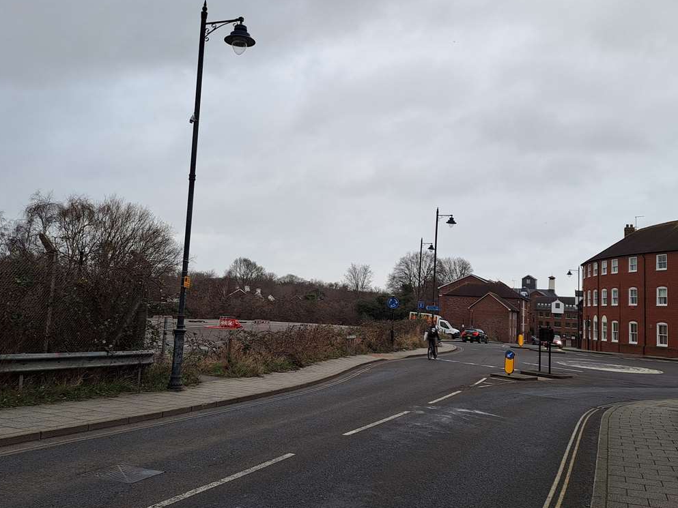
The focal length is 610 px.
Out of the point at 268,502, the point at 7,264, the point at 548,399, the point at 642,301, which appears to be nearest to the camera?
the point at 268,502

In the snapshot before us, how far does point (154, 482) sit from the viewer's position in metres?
6.37

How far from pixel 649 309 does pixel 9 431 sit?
5566 centimetres

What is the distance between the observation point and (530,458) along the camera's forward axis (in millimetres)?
8955

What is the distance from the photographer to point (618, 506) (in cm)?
657

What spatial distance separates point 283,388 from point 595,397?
376 inches

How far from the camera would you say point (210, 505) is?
18.8ft

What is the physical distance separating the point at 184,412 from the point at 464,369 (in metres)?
16.3

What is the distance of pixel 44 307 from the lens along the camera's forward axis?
447 inches

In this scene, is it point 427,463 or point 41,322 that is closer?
point 427,463

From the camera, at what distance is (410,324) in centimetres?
4270

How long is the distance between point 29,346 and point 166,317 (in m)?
3.92

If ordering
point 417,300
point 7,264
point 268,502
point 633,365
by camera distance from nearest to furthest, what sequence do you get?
point 268,502, point 7,264, point 633,365, point 417,300

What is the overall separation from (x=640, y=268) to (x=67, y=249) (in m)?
54.0

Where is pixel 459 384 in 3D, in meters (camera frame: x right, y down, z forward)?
(3.67, 3.99, 18.91)

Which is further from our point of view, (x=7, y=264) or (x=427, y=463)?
(x=7, y=264)

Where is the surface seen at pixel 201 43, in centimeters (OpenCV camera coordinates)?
(-304, -463, 1327)

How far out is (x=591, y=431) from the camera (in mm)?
11869

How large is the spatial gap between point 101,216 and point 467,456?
19924mm

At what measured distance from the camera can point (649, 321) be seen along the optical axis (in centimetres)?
5395

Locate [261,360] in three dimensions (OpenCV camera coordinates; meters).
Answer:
(-2.42, 3.29, 18.91)

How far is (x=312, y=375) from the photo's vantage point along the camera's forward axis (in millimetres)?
18839

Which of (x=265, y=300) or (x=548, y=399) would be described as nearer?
(x=548, y=399)
